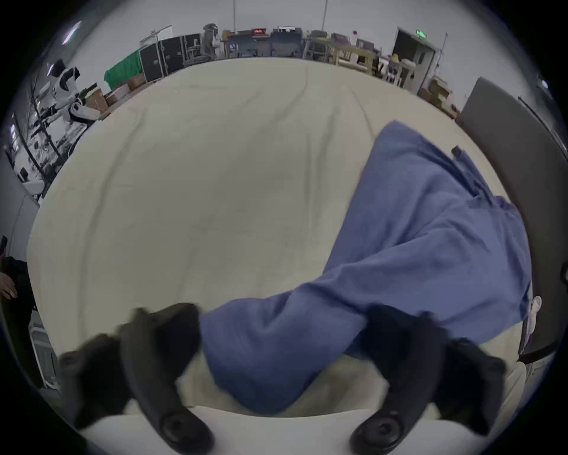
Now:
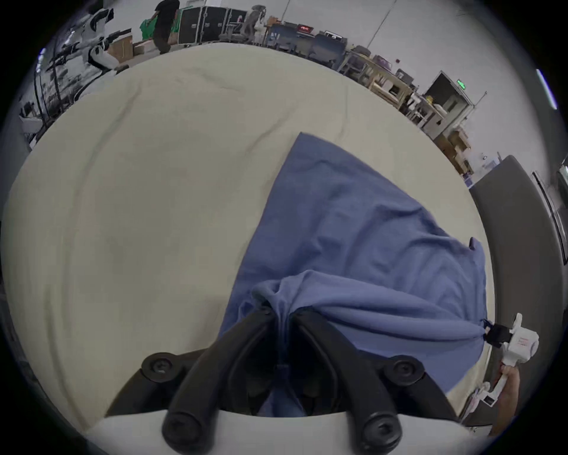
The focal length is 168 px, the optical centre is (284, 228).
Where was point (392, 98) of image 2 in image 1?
[361, 68]
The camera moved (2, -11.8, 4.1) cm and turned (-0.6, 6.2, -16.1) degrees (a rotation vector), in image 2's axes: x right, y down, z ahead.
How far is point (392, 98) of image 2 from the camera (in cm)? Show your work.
Same point in image 1: (361, 68)
Lens distortion: too large to triangulate
Depth: about 155.8 cm
